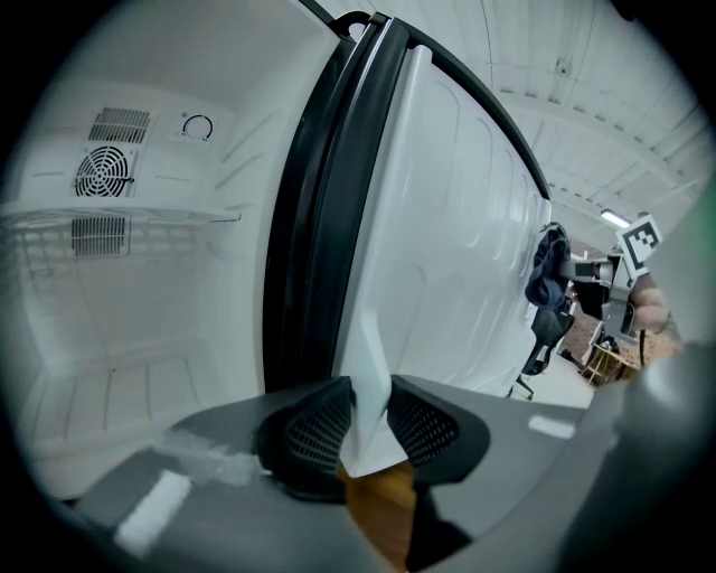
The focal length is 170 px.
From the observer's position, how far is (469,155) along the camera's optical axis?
0.116 metres

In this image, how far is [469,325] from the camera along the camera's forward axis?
18.2 centimetres

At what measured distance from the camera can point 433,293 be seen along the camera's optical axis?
14.2 cm

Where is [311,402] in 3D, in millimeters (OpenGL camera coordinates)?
(-24, -50, -66)

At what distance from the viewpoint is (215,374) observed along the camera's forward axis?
156mm

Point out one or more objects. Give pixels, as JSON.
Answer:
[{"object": "fan grille", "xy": [102, 169]}, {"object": "cloth", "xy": [546, 268]}]

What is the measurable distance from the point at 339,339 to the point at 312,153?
12.3 centimetres

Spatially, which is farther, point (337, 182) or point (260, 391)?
point (260, 391)

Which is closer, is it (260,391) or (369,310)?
(369,310)

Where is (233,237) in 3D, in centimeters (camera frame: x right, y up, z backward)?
(-11.2, 4.6, -11.9)

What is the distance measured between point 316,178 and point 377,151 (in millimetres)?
41

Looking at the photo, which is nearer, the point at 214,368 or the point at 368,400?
the point at 368,400

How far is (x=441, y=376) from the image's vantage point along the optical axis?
7.66 inches

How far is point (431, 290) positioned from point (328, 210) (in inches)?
4.07

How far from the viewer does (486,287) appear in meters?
0.174

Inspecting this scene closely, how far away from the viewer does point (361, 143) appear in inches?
3.18

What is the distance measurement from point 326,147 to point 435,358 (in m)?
0.214

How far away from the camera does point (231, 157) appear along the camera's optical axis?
0.440ft
